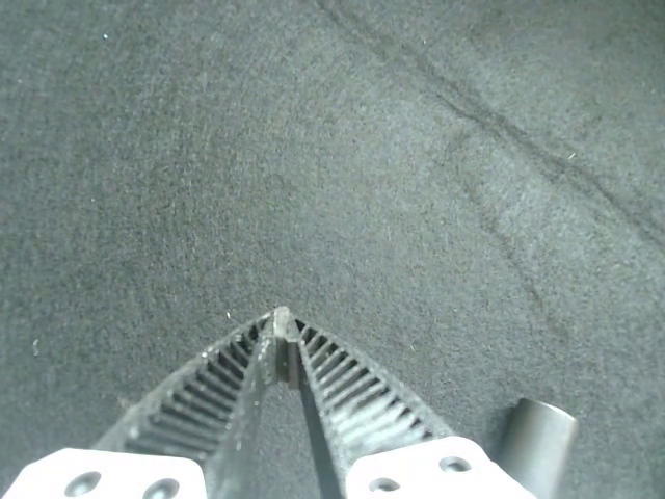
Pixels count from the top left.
Given the sleeve @ (535,441) and the surface at (267,172), return the one closer to the camera. The sleeve @ (535,441)
Given the surface at (643,167) and the surface at (447,377), return the one closer to the camera. The surface at (447,377)
Given the surface at (605,132) and the surface at (49,383), return the one closer to the camera. The surface at (49,383)
What's the depth to the surface at (375,200)? Use meters. 0.169 meters
Determine whether the surface at (263,199) is located at a distance greater than 0.1 meters from the camera. (Y/N) Y
What is the true 3D distance from the sleeve @ (535,441) to the surface at (267,172)? Use meters. 0.121 meters
